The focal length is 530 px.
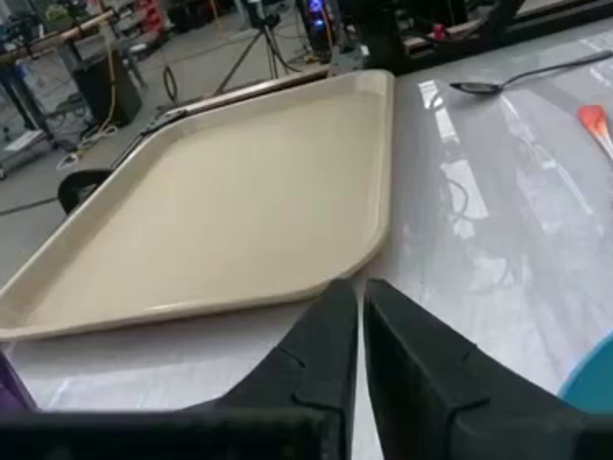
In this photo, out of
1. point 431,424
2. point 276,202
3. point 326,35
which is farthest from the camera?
point 326,35

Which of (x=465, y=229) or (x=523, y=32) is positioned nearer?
(x=465, y=229)

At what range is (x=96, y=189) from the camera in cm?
68.8

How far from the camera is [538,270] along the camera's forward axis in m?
0.325

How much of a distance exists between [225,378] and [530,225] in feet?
0.736

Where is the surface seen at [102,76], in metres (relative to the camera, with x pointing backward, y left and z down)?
(-3.917, 1.517, -1.145)

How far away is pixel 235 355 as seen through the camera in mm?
343

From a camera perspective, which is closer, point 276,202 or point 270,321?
point 270,321

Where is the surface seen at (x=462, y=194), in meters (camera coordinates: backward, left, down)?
(-0.413, -0.122, -0.028)

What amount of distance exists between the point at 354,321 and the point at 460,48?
640 millimetres

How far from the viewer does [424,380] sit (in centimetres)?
6.5

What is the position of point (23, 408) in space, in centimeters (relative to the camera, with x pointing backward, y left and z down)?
(-35.0, 18.4, 11.6)

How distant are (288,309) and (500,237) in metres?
0.152

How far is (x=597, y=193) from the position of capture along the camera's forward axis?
0.363m

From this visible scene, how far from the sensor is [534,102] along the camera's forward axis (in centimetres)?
48.1

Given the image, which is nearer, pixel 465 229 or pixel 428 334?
pixel 428 334

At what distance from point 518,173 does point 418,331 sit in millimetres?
367

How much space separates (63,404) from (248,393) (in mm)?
352

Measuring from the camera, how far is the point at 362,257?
34.4 centimetres

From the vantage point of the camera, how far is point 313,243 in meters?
0.415

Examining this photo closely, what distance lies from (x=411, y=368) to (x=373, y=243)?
0.917 ft

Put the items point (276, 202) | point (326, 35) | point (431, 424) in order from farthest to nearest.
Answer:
point (326, 35)
point (276, 202)
point (431, 424)

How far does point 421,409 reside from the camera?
0.067 m
